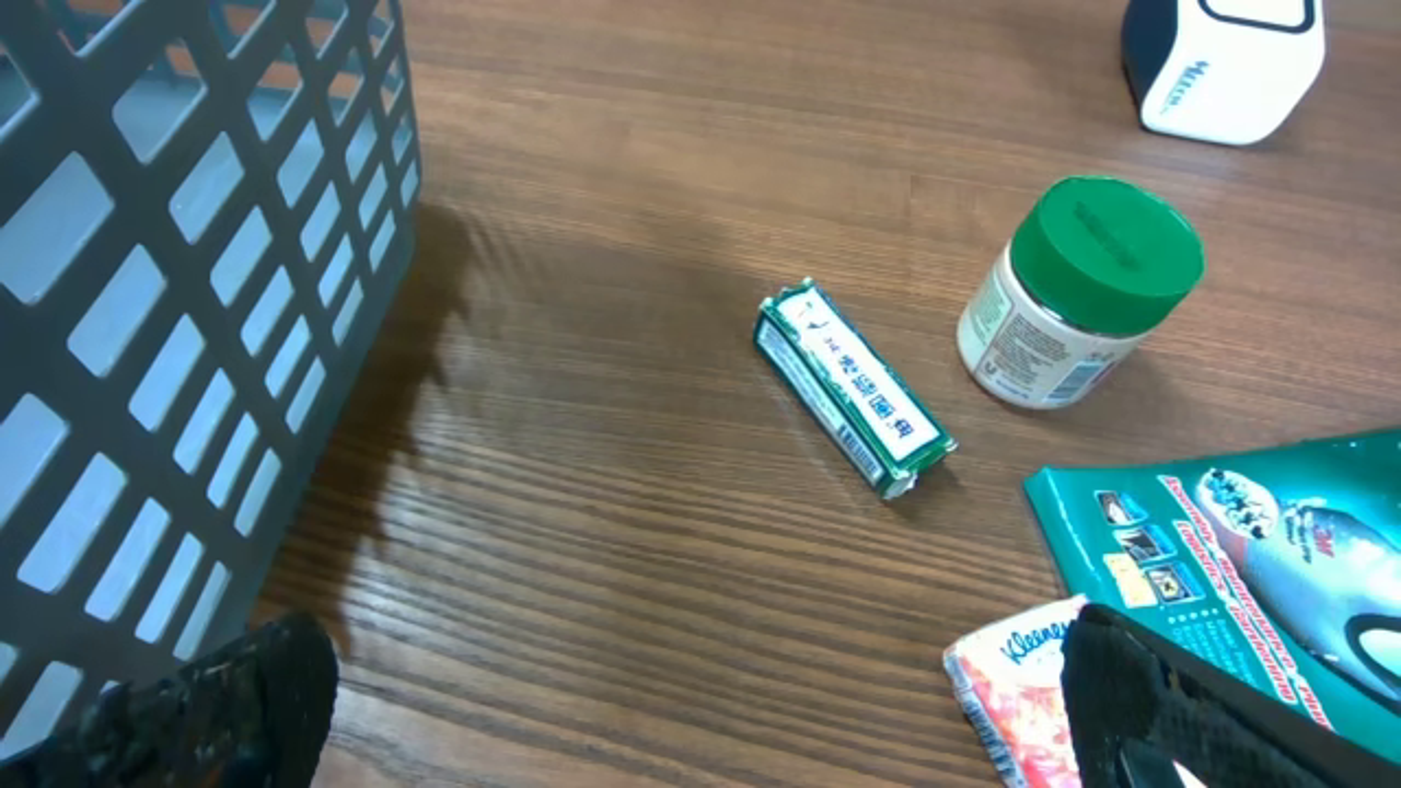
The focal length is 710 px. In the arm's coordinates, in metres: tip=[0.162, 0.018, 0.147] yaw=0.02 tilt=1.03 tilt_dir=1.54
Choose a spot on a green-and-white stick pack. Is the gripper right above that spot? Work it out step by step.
Green-and-white stick pack: at (854, 390)
Spot straight below the gripper: (650, 767)
Error right in the image ~ 0.075 m
Error up in the image ~ 0.136 m
Image right, in the arm's axes = (cos(yaw), sin(yaw)) = (cos(0.02), sin(0.02)) = (1.000, 0.020)
Image up, in the arm's axes = (-sin(yaw), cos(yaw)) = (-0.020, 1.000)
Move = error right * image right + error up * image up = 0.075 * (1.000, 0.020) + 0.136 * (-0.020, 1.000) = (0.072, 0.138) m
Goal = tip + move = (0.162, 0.018) + (0.072, 0.138) = (0.234, 0.156) m
Distance to move = sqrt(0.072**2 + 0.138**2) = 0.156 m
Lined up (within 0.02 m)? 0.156 >= 0.02, so no
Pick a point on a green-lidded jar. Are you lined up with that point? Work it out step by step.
Green-lidded jar: at (1078, 290)
Spot straight below the gripper: (650, 767)
Error right in the image ~ 0.149 m
Error up in the image ~ 0.155 m
Image right, in the arm's axes = (cos(yaw), sin(yaw)) = (cos(0.02), sin(0.02)) = (1.000, 0.020)
Image up, in the arm's axes = (-sin(yaw), cos(yaw)) = (-0.020, 1.000)
Move = error right * image right + error up * image up = 0.149 * (1.000, 0.020) + 0.155 * (-0.020, 1.000) = (0.146, 0.158) m
Goal = tip + move = (0.162, 0.018) + (0.146, 0.158) = (0.308, 0.176) m
Distance to move = sqrt(0.146**2 + 0.158**2) = 0.215 m
Lined up (within 0.02 m)? 0.215 >= 0.02, so no
